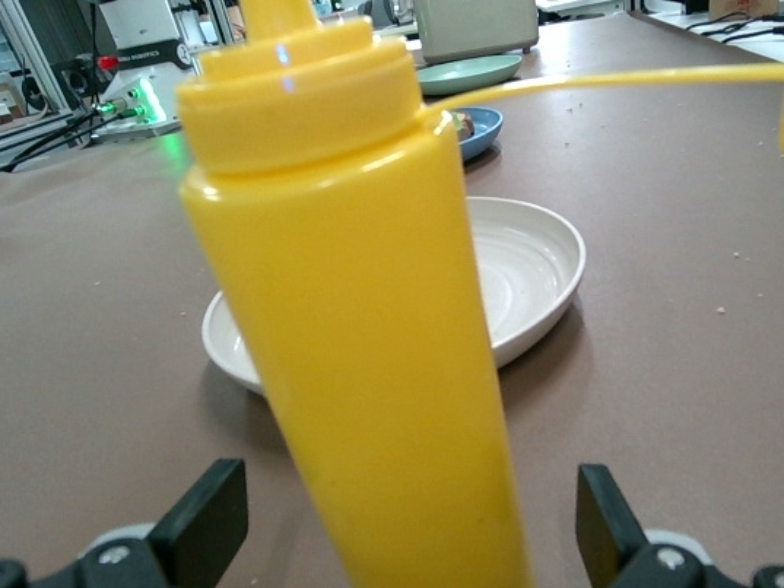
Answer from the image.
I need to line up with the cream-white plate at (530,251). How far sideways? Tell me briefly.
My estimate is 0.055 meters to the right.
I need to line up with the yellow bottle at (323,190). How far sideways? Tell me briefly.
My estimate is 0.008 meters to the left.
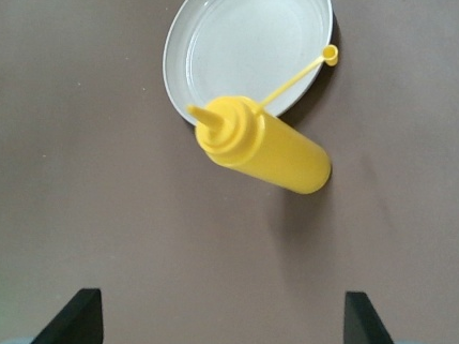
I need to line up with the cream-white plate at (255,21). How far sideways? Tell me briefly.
My estimate is 0.015 meters to the right.
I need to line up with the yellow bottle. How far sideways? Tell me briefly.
My estimate is 0.007 meters to the right.
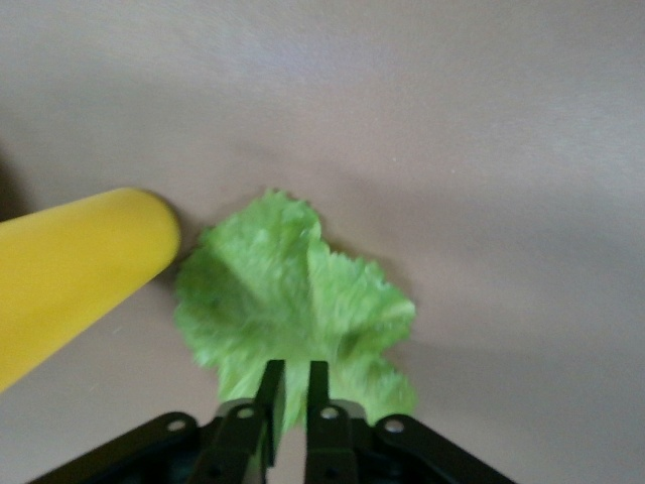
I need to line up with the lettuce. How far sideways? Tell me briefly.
My estimate is 0.019 meters to the left.
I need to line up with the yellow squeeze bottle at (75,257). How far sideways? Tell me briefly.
My estimate is 0.075 meters to the left.
